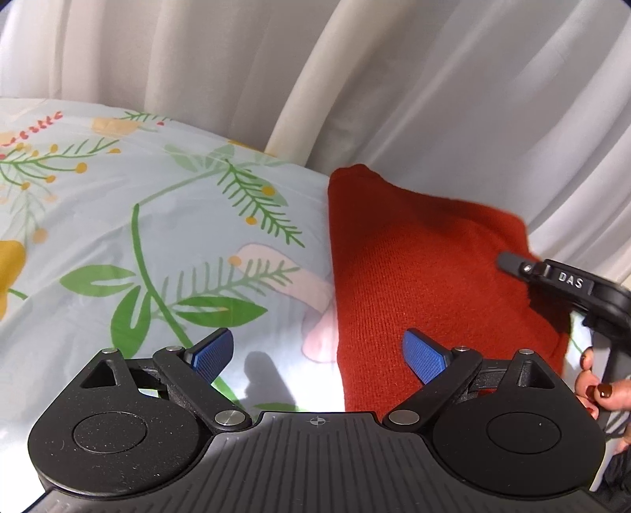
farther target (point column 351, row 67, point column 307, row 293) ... Point column 351, row 67.
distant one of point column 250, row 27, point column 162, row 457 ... Point column 250, row 27.
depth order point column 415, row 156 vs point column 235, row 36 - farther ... Point column 415, row 156.
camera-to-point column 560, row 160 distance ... 13.4 inches.
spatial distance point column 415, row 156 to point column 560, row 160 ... 10.4 inches.
